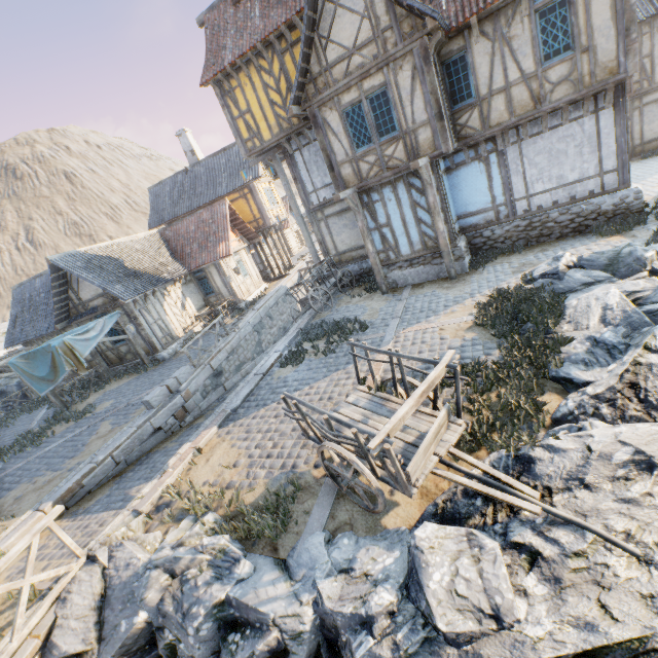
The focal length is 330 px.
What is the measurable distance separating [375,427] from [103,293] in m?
16.7

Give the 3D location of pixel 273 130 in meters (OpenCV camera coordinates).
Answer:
(-2.27, -8.20, 13.56)

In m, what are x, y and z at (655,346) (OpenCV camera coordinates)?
(4.87, 0.27, 4.91)

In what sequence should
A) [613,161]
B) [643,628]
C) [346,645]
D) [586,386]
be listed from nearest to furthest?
[643,628]
[346,645]
[586,386]
[613,161]

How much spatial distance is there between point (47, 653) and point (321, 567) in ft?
14.1

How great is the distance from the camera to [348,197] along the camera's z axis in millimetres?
11250

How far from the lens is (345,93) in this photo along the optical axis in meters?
10.5

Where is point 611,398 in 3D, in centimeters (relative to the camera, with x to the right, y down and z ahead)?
(393, 97, 458)

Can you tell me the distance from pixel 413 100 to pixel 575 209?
631 centimetres

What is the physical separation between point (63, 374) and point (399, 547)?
15256mm

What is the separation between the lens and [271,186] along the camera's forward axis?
1004 inches

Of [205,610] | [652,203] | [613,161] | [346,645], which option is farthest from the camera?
[652,203]

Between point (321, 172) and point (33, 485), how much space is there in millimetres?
14856

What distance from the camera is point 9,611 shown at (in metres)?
5.49

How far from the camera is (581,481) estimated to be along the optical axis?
3.56 metres

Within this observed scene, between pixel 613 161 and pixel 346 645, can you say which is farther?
pixel 613 161

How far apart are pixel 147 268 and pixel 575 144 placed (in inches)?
771

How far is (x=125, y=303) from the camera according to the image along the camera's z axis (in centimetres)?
1602

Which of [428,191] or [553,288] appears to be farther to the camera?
[428,191]

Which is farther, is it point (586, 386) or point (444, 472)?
point (586, 386)

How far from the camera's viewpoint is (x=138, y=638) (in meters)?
4.51

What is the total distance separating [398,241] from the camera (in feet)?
40.4

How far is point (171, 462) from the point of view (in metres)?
7.81
